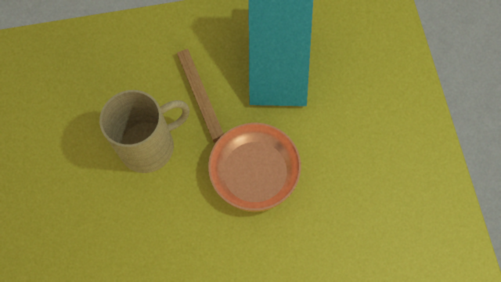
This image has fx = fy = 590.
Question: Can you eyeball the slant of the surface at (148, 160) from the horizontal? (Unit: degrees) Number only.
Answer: 90

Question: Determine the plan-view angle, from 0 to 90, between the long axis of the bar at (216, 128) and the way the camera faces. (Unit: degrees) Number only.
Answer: 18

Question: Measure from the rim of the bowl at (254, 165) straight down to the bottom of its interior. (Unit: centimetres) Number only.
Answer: 2.7

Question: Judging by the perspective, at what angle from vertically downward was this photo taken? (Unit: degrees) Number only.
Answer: 21

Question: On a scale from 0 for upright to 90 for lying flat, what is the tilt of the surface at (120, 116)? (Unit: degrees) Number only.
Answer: 0

